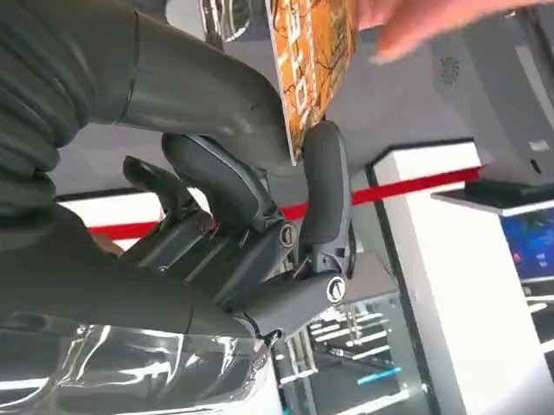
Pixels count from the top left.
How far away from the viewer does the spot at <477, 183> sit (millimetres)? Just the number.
1166
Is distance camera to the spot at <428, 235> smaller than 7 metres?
Yes
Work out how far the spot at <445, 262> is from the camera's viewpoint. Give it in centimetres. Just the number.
320.7
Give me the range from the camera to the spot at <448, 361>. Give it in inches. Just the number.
118.6
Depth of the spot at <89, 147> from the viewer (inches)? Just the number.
90.8
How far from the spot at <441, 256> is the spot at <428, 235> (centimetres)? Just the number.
21.7
